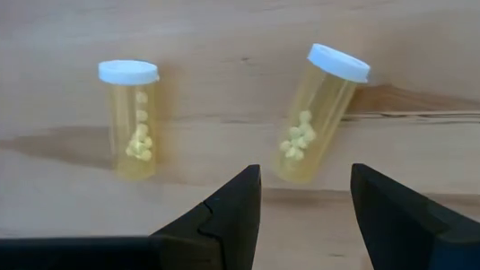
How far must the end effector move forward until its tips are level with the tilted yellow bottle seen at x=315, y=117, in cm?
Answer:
4.6 cm
